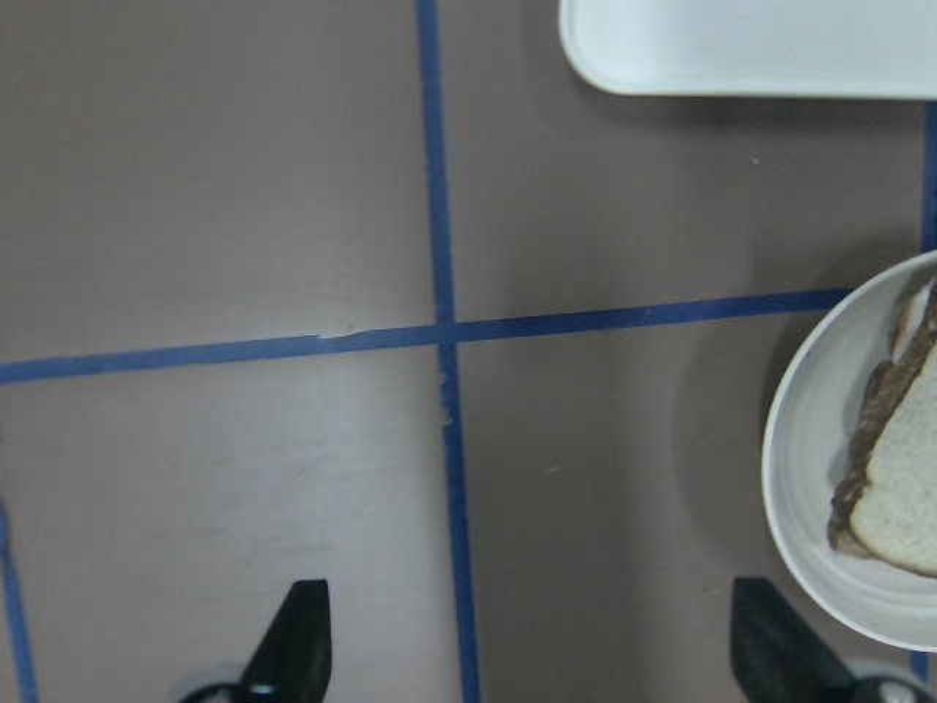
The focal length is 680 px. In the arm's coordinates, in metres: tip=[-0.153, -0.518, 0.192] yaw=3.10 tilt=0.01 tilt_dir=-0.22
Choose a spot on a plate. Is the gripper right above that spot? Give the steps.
Plate: at (883, 601)
Going straight down, the gripper lands at: (502, 425)
Error right in the picture ~ 0.193 m
Error up in the picture ~ -0.094 m
Picture right, in the arm's axes = (cos(yaw), sin(yaw)) = (cos(3.10), sin(3.10)) = (-0.999, 0.042)
Picture up, in the arm's axes = (-sin(yaw), cos(yaw)) = (-0.042, -0.999)
Move = error right * picture right + error up * picture up = 0.193 * (-0.999, 0.042) + (-0.094) * (-0.042, -0.999) = (-0.189, 0.102) m
New position = tip + move = (-0.153, -0.518) + (-0.189, 0.102) = (-0.342, -0.416) m
Distance to move = sqrt((-0.189)**2 + 0.102**2) = 0.215 m
Lined up (within 0.02 m)? 0.215 >= 0.02, so no
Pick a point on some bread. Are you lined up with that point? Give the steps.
Bread: at (883, 519)
Going straight down, the gripper lands at: (502, 425)
Error right in the picture ~ 0.179 m
Error up in the picture ~ -0.043 m
Picture right, in the arm's axes = (cos(yaw), sin(yaw)) = (cos(3.10), sin(3.10)) = (-0.999, 0.042)
Picture up, in the arm's axes = (-sin(yaw), cos(yaw)) = (-0.042, -0.999)
Move = error right * picture right + error up * picture up = 0.179 * (-0.999, 0.042) + (-0.043) * (-0.042, -0.999) = (-0.177, 0.050) m
New position = tip + move = (-0.153, -0.518) + (-0.177, 0.050) = (-0.330, -0.468) m
Distance to move = sqrt((-0.177)**2 + 0.050**2) = 0.184 m
Lined up (within 0.02 m)? 0.184 >= 0.02, so no
